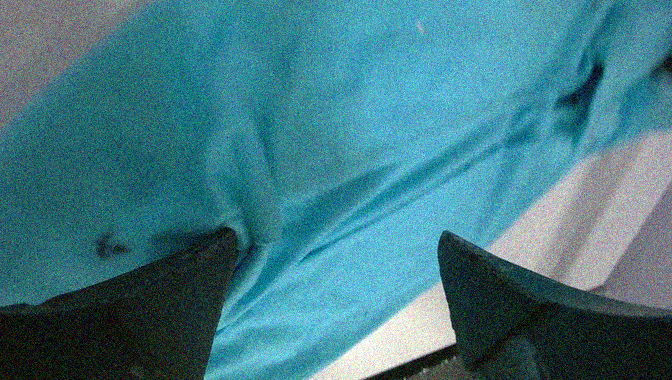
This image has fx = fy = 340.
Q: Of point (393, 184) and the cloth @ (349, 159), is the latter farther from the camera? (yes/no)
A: no
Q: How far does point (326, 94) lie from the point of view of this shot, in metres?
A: 0.146
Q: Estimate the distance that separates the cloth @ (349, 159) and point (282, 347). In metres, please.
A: 0.120
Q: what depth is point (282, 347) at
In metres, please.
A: 0.200
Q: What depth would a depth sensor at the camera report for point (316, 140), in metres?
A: 0.153
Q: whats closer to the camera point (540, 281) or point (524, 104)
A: point (540, 281)
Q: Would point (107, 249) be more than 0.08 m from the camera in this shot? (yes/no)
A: yes
